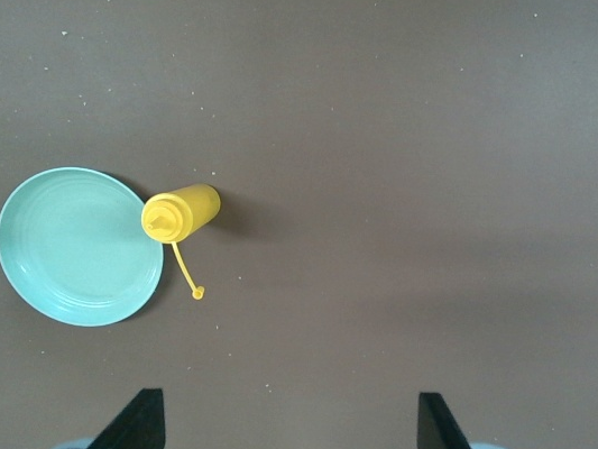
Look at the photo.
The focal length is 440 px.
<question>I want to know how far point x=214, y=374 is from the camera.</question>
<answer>0.590 m.</answer>
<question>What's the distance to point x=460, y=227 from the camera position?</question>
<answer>0.543 m.</answer>
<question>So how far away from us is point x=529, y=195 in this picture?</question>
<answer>0.534 m.</answer>
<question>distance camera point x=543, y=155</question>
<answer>0.524 m.</answer>
